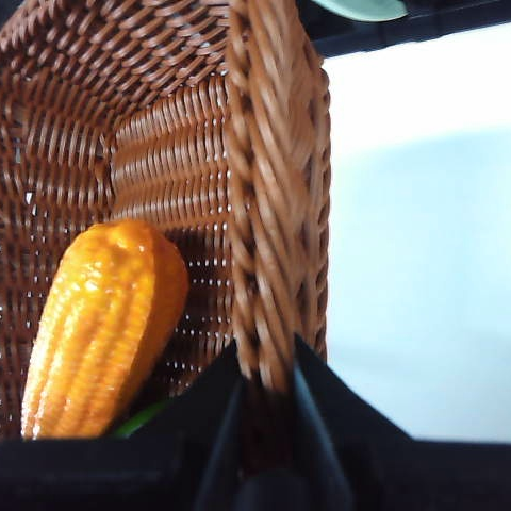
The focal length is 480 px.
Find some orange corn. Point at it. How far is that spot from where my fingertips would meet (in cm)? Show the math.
Where the fingertips would meet: at (271, 369), depth: about 12.3 cm
Orange corn: at (113, 309), depth: about 17.6 cm
Ahead = object depth - fingertip depth = 17.6 - 12.3 = 5.3 cm
Right of the fingertips: about -5.7 cm
Down from the fingertips: about -0.9 cm
Distance = sqrt(ahead^2 + right^2 + down^2) = sqrt(5.3^2 + (-5.7)^2 + (-0.9)^2) = 7.8 cm
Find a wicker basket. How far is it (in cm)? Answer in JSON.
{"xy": [175, 114], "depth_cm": 23.1}
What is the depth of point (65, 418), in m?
0.180
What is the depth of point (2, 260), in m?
0.231
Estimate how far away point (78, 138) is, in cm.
25.5
